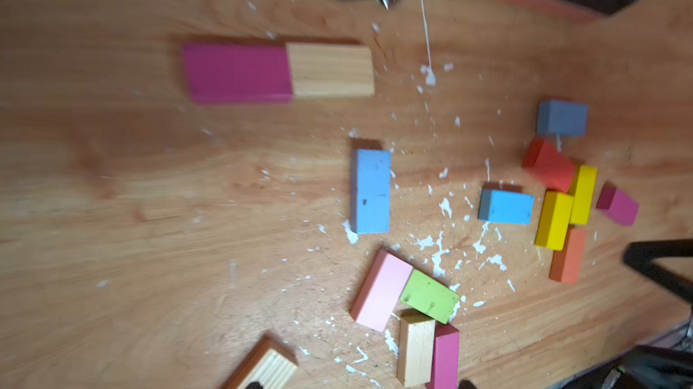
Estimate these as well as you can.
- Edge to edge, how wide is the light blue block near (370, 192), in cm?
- approximately 3.1 centimetres
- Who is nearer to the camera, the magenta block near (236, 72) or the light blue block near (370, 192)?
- the magenta block
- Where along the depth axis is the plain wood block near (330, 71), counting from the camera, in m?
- approximately 0.194 metres
